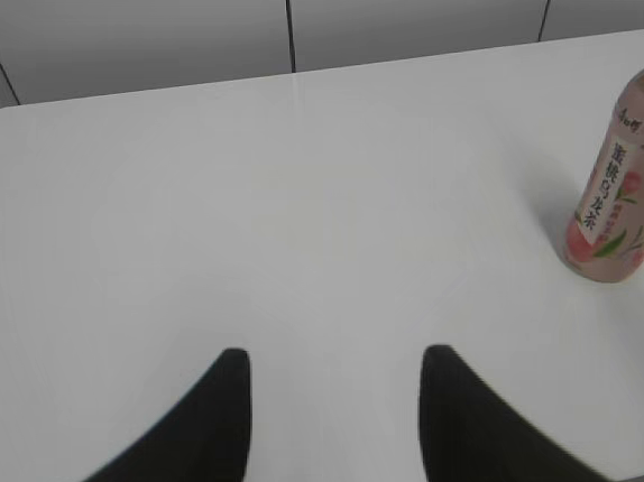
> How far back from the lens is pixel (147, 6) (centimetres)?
71.2
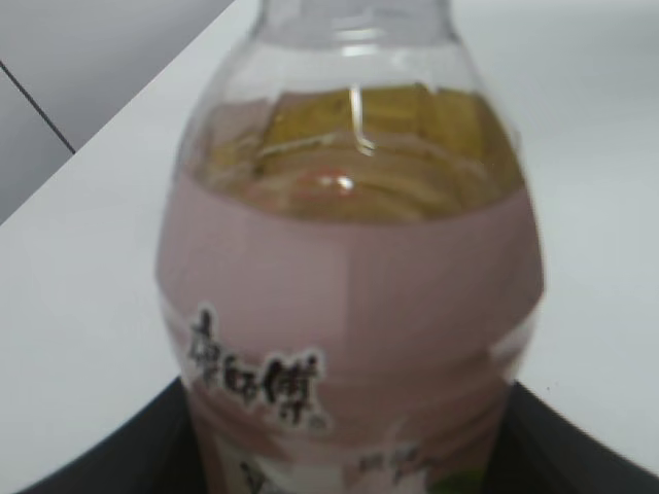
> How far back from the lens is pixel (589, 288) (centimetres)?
23.8
